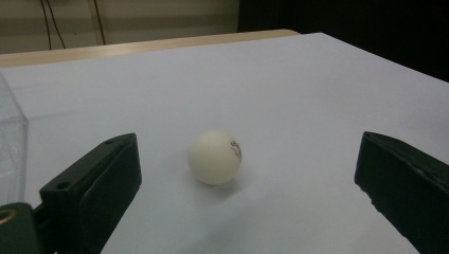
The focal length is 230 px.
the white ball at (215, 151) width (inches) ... 1.4
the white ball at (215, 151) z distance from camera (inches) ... 6.2
